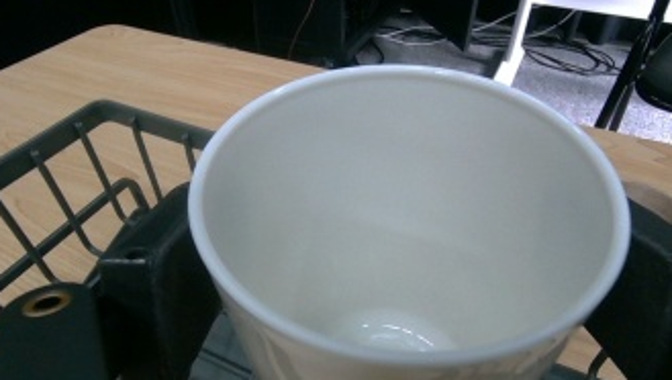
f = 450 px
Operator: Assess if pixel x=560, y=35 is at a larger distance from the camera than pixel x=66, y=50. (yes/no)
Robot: Yes
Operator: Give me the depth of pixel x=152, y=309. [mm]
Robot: 68 millimeters
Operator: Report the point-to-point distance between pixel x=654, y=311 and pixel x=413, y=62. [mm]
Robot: 1777 millimeters
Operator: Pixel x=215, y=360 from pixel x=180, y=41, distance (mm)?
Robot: 389 millimeters
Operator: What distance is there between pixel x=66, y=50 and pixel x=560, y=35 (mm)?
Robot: 1907 millimeters
